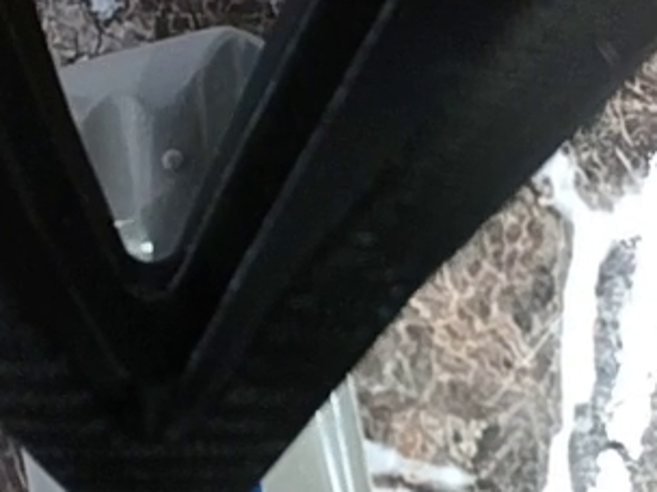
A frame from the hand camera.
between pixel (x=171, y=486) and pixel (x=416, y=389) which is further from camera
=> Pixel (x=416, y=389).
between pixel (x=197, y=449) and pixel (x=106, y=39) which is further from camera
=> Pixel (x=106, y=39).
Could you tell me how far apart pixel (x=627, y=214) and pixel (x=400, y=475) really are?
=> 5.6 cm.
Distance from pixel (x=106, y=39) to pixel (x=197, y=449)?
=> 9.0 cm.
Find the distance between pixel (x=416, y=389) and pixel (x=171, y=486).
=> 5.4 cm.
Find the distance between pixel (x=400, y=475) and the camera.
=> 11.1 cm.
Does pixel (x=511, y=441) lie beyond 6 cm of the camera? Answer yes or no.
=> Yes.
